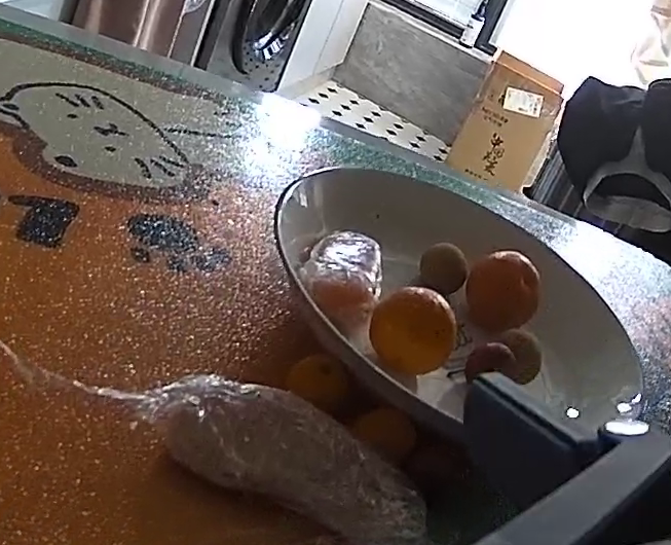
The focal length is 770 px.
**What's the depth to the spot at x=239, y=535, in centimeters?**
24.6 centimeters

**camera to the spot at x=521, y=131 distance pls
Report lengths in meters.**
2.520 meters

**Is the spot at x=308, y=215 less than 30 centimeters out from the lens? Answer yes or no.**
no

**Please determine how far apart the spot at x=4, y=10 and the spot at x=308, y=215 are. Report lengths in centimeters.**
31.6 centimeters

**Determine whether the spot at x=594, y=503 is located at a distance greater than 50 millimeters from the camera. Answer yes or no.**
yes

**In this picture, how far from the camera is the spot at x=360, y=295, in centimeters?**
33.5 centimeters

